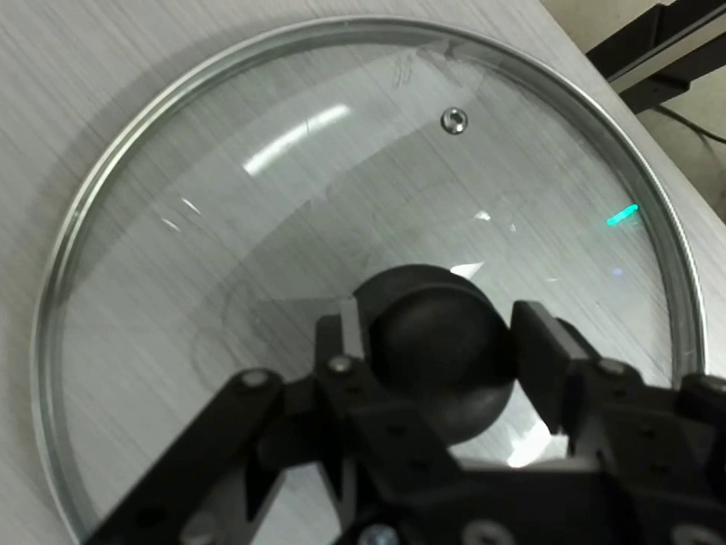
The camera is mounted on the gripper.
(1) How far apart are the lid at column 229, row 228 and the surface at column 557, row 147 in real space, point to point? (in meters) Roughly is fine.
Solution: 0.14 m
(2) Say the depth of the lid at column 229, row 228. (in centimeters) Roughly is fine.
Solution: 21 cm
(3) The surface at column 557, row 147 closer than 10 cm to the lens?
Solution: no
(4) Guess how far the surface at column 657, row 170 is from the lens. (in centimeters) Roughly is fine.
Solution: 25 cm
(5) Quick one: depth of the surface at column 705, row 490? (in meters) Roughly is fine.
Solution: 0.09 m
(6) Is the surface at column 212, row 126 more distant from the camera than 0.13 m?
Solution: yes
